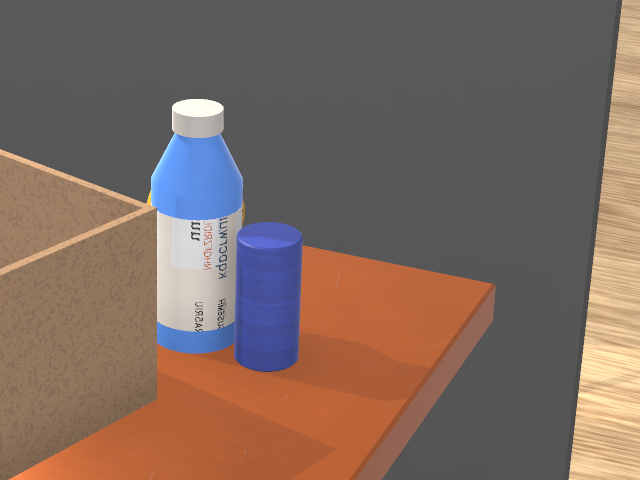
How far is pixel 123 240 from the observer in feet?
3.206

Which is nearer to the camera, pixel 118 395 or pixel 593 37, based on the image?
pixel 118 395

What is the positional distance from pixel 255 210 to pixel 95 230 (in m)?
0.579

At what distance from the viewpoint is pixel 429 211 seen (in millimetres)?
1475

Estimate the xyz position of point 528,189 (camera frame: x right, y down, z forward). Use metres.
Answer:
(0.165, -0.040, 1.435)

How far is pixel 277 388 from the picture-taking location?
105.9cm

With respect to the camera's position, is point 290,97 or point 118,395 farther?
point 290,97

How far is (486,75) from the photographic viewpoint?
141.2 centimetres

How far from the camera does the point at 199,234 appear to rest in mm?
1061

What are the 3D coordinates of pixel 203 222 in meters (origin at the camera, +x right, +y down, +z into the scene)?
(-0.068, -0.010, 1.058)

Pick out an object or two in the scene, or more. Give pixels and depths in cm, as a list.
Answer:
- bottle (196,231): 106.0 cm

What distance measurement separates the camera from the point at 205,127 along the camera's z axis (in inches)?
41.23

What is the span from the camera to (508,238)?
1.458m

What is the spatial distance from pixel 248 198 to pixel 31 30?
236mm

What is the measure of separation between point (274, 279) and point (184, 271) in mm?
58

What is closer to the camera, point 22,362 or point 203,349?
point 22,362

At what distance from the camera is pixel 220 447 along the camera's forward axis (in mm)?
997

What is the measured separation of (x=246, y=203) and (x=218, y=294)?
46.0cm
